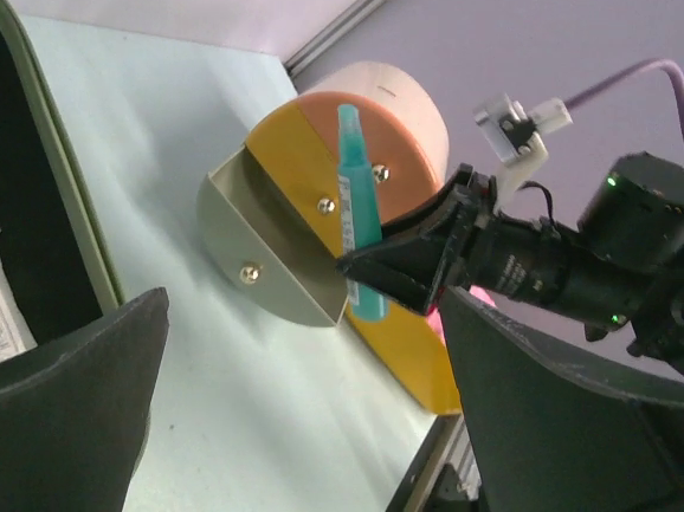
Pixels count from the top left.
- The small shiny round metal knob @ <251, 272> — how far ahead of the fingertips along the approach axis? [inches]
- About 7.9 in.
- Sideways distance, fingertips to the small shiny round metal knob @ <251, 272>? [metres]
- Something like 0.059 m left.
